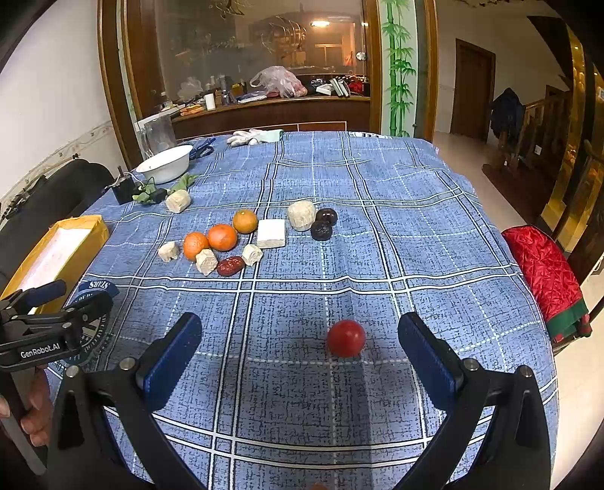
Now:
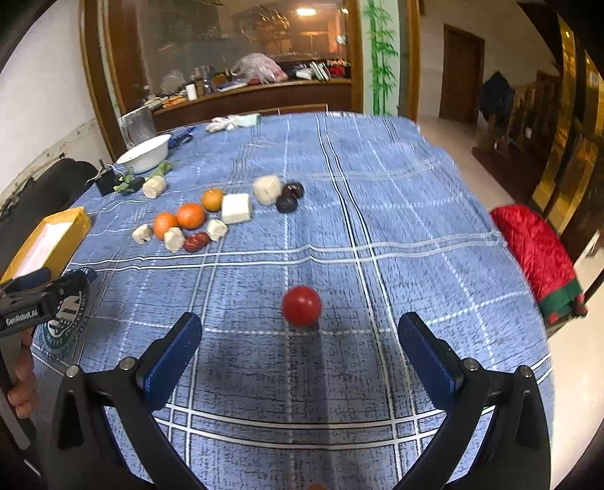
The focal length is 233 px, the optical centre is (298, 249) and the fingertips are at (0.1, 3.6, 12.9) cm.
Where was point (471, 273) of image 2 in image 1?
[493, 304]
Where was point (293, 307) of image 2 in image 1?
[339, 340]
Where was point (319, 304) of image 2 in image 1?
[363, 337]
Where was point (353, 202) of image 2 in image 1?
[385, 231]
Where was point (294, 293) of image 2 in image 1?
[341, 326]
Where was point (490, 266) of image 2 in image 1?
[509, 297]
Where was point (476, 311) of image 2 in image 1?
[497, 340]
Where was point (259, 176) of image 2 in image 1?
[291, 200]
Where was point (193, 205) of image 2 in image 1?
[225, 227]
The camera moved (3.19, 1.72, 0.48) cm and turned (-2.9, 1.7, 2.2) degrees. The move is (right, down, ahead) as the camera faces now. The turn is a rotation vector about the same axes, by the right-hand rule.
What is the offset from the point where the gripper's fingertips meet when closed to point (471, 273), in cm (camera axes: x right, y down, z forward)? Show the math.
In image 1: (493, 304)
Lens distortion: too large to triangulate
Estimated depth: about 17.0 cm
Right of the camera: about 15.9 cm
Down from the camera: about 2.2 cm
From the fingertips = (right, down, depth) - fingertips = (15.9, 2.2, 17.0) - (0.1, 3.6, 12.9) = (15.8, -1.4, 4.1) cm
Between the fingers? no
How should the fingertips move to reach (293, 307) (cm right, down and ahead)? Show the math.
In image 1: (339, 340)
Lens distortion: too large to triangulate
Estimated depth: about 15.6 cm
Right of the camera = (x - centre x) * depth / focal length = (293 - 298) * 15.6 / 233 = -0.3 cm
Down from the camera = (y - centre y) * depth / focal length = (307 - 249) * 15.6 / 233 = 3.9 cm
From the fingertips = (right, down, depth) - fingertips = (-0.3, 3.9, 15.6) - (0.1, 3.6, 12.9) = (-0.4, 0.3, 2.7) cm
Between the fingers? no
